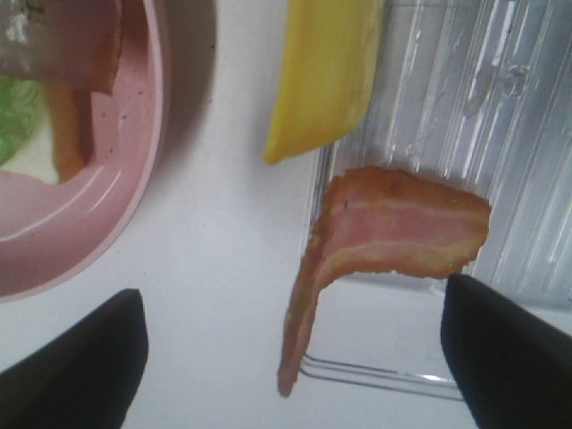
[request] To move the plate at (56, 228) away from the middle of the image, do I slide it right or left?
[reply] Left
[request] The slice at (386, 221) lands on which side, right or left, if the image is flipped side-to-side?
[reply] Left
[request] Which side of centre would the slice at (386, 221) appear on in a copy of this photo wrongly mirrored left-to-right once, left or right?
[reply] Left
